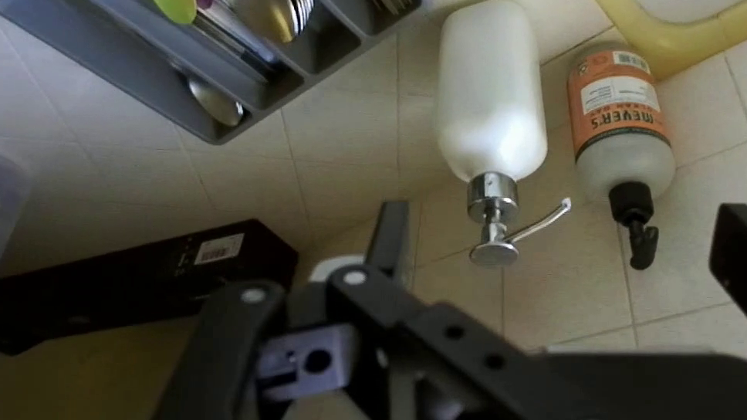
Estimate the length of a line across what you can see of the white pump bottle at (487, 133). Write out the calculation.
Real span: about 6.9 cm
Endpoints: (438, 144), (545, 122)
Span in pixels = sqrt((545 - 438)^2 + (144 - 122)^2) = 109 px
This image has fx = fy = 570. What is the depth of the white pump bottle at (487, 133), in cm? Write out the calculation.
Depth = focal length * real span / span in pixels = 570 * 6.9 / 109 = 36.1 cm
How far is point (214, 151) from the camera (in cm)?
57.0
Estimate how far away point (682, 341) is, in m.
0.352
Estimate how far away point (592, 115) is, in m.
0.402
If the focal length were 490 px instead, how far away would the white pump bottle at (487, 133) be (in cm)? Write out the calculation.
Depth = focal length * real span / span in pixels = 490 * 6.9 / 109 = 31.0 cm
